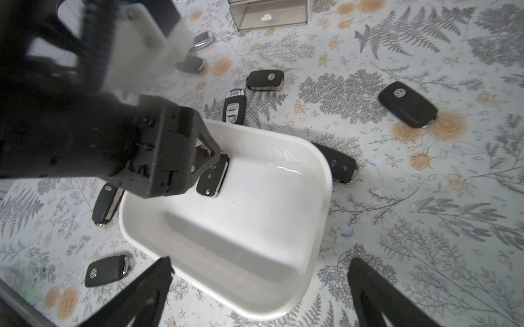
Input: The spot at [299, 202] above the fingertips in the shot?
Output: Yes.
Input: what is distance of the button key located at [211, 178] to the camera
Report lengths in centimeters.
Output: It's about 26.6 cm away.
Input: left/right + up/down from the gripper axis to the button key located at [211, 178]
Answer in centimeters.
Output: You'd move 7.1 cm to the left and 4.9 cm down.
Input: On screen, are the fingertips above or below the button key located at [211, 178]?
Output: In the image, the fingertips are below the button key located at [211, 178].
